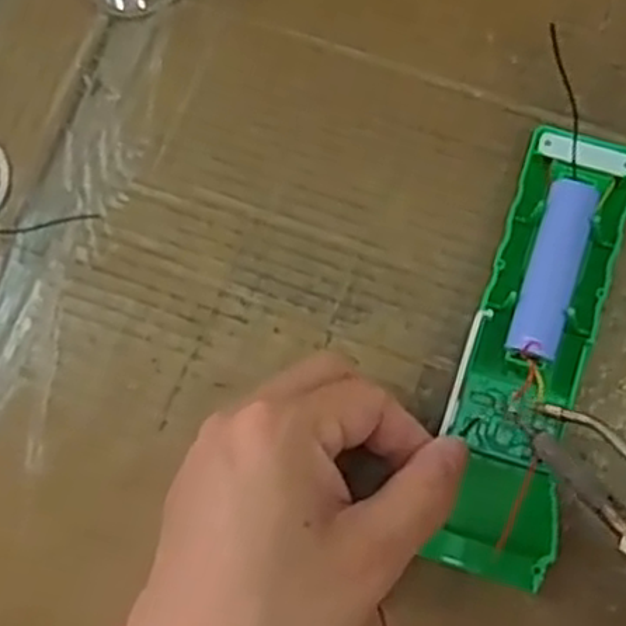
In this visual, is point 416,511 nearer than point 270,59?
Yes

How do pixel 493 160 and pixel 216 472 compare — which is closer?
pixel 216 472

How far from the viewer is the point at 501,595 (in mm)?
328

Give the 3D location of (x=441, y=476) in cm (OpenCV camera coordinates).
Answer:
(4.0, 5.0, 28.9)

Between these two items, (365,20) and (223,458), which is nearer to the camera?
(223,458)

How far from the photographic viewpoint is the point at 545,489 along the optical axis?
30.7cm

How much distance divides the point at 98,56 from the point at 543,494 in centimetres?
24.1

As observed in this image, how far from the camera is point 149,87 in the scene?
1.251ft

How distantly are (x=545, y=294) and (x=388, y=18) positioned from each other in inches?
5.28

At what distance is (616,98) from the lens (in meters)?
0.34

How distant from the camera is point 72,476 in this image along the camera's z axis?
358 mm

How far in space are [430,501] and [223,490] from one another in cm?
6.2

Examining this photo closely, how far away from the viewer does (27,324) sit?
369mm

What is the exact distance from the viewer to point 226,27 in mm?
380

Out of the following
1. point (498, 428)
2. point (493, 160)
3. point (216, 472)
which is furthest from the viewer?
point (493, 160)

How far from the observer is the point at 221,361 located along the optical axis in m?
0.36

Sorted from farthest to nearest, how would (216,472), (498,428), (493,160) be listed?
(493,160) → (498,428) → (216,472)

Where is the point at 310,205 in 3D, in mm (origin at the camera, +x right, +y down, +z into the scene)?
(0, -42, 363)

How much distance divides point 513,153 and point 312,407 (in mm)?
139

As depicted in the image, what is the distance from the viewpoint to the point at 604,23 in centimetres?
34.9

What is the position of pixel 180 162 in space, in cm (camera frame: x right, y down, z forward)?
(-5.1, -5.9, 37.3)

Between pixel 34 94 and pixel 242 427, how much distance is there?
0.18 meters

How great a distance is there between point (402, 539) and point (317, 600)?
0.03m
